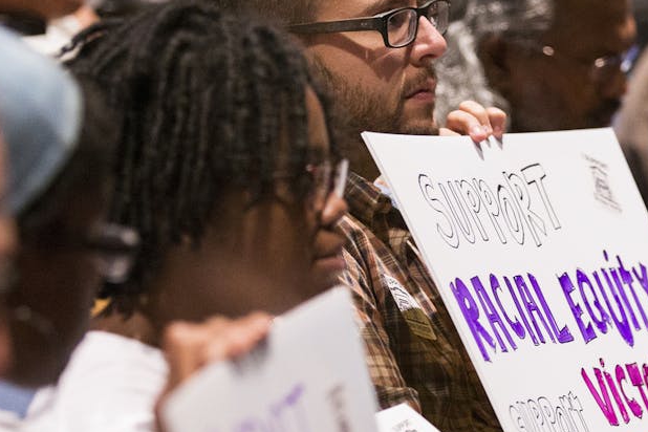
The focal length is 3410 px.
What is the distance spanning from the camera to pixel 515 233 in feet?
16.5

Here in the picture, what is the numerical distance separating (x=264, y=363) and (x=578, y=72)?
4.17 meters

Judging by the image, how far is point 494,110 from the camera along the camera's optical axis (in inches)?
214

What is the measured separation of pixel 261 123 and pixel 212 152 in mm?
69

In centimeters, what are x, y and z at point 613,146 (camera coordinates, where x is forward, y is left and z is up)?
(553, -47, 11)

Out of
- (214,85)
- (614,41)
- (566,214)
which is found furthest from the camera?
(614,41)

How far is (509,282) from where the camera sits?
4896 millimetres

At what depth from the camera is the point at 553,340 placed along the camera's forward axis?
16.2ft

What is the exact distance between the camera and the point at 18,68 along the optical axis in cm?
306

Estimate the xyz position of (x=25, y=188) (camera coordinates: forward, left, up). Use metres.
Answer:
(3.11, 0.27, 0.03)

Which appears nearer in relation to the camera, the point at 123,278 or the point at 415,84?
the point at 123,278

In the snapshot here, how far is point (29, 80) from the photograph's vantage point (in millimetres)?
3065

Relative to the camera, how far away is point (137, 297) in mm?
3695

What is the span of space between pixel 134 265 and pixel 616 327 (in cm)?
159

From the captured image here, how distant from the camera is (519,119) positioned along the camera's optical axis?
7.31 metres

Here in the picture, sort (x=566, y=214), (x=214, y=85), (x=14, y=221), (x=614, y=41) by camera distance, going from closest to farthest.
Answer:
(x=14, y=221) → (x=214, y=85) → (x=566, y=214) → (x=614, y=41)

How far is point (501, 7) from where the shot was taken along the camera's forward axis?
7.31 meters

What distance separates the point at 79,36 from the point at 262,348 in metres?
1.04

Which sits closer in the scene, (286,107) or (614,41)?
(286,107)

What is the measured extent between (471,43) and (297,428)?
14.2ft

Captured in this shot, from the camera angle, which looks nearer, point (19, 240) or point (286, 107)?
point (19, 240)

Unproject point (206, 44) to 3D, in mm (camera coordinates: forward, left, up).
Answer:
(3864, 133, 194)

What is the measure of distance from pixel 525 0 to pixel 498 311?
2544mm
